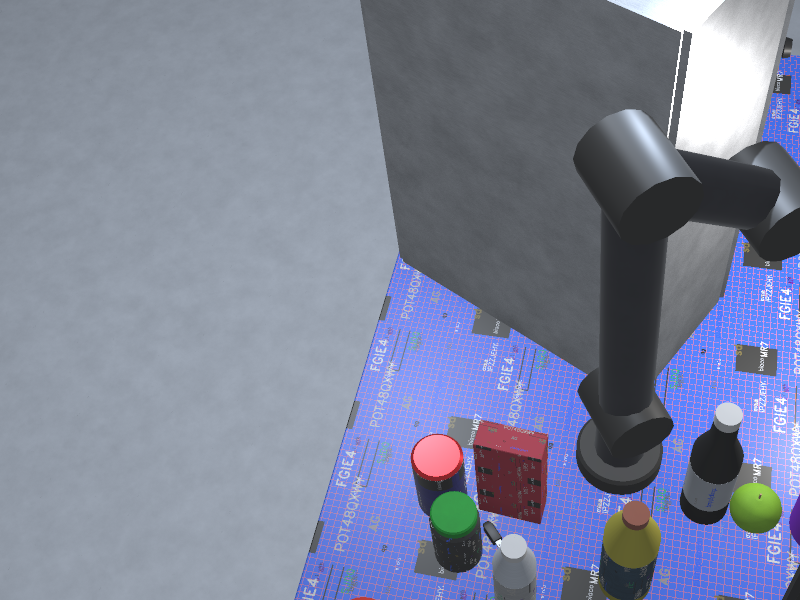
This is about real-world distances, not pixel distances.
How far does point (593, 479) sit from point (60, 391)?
150.2cm

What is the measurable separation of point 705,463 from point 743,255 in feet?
1.53

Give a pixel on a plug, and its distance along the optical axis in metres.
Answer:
[492,533], 1.411 metres

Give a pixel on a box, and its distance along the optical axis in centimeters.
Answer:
(511, 471), 132.7 centimeters

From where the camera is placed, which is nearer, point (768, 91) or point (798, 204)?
point (798, 204)

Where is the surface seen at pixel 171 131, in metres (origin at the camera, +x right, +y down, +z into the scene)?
(-0.625, -0.461, 2.990)

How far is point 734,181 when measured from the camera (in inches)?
41.19

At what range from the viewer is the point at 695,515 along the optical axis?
1391 mm

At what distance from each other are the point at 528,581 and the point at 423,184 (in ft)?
1.80

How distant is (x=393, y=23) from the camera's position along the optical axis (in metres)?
1.29

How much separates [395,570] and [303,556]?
33.66 inches

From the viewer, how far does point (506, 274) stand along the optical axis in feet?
4.96

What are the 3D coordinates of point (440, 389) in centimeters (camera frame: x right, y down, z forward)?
(5.8, 12.8, 156.0)

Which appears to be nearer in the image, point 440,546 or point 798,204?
point 798,204

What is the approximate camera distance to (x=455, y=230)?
1525 millimetres

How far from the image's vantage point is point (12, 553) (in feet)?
7.51

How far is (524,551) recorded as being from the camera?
4.065 feet

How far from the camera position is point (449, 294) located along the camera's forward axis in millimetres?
1657
